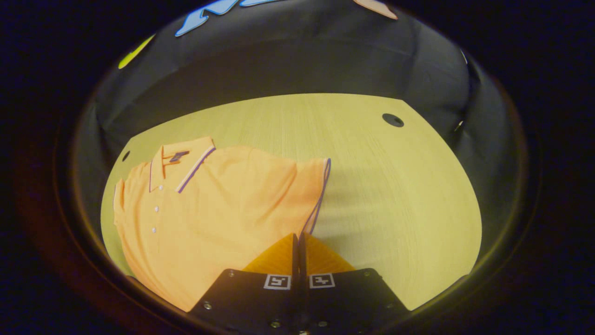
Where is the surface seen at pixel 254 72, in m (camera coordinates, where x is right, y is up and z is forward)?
(-0.107, 0.279, 0.281)

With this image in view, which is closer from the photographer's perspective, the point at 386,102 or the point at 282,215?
the point at 282,215

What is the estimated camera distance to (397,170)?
187 millimetres

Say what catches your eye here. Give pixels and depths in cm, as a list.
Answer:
- orange polo shirt (218, 204): 16.7 cm
- wooden table (381, 186): 17.4 cm

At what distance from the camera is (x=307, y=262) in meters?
0.087

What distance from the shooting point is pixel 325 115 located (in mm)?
277

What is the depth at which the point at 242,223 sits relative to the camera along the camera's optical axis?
0.156m

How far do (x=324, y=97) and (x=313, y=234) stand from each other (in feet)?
1.120

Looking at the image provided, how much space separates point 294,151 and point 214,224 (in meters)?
0.160

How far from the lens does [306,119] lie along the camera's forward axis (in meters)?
0.272

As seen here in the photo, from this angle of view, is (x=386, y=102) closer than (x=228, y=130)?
No

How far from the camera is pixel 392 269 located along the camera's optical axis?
0.105 m

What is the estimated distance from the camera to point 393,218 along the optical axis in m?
0.145

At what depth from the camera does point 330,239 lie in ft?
0.461

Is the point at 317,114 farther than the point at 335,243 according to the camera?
Yes

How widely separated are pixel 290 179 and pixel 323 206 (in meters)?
0.058

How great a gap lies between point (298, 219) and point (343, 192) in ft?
0.214

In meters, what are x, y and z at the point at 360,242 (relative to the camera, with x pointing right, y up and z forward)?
(0.068, -0.087, 0.134)
